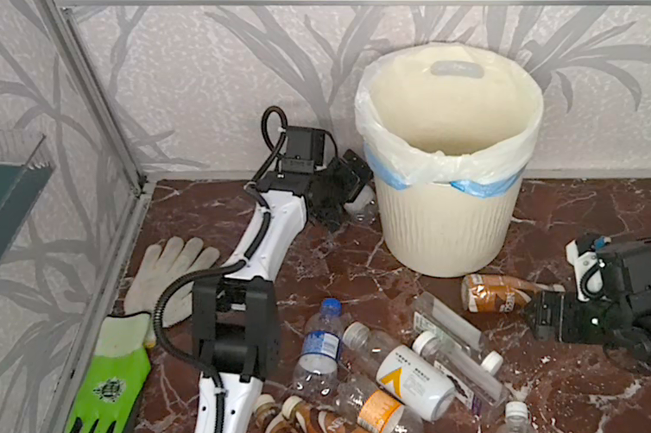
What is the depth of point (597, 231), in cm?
116.8
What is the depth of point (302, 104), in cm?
116.1
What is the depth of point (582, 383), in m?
0.966
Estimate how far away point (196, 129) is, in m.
1.201
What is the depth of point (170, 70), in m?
1.096
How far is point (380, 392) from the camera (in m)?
0.909
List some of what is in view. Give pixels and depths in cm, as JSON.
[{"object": "brown coffee drink bottle", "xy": [481, 292], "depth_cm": 100.1}, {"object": "translucent white bin liner", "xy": [477, 112], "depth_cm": 106.7}, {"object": "empty clear bottle white cap", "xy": [516, 431], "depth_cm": 89.1}, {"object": "white ribbed trash bin", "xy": [448, 150], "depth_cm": 85.7}]
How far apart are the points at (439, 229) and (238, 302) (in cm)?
33.4
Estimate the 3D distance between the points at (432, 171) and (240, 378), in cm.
35.8
